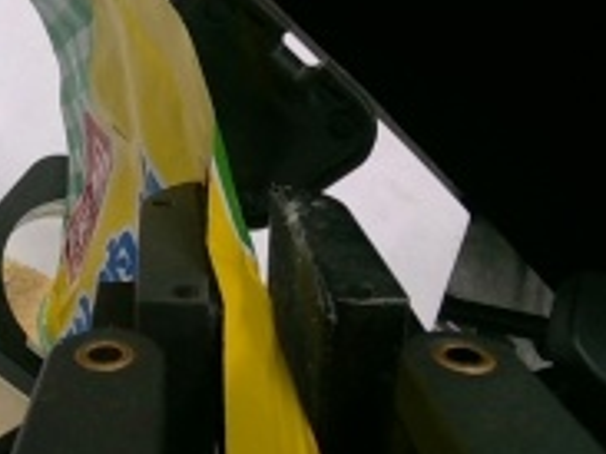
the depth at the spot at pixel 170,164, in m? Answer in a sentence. Seen from the camera, the spot at pixel 170,164 lies at a depth of 0.13 m.
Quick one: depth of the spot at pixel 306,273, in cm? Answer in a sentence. The spot at pixel 306,273 is at a depth of 9 cm.
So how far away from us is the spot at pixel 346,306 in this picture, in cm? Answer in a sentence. Measured from the camera, the spot at pixel 346,306 is 8 cm away.
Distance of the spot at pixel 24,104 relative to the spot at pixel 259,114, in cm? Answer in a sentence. The direct distance between the spot at pixel 259,114 and the spot at pixel 24,104 works out to 16 cm.
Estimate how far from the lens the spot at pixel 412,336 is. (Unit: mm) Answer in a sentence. The spot at pixel 412,336 is at a depth of 82 mm.
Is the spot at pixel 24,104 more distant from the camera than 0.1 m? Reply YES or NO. YES
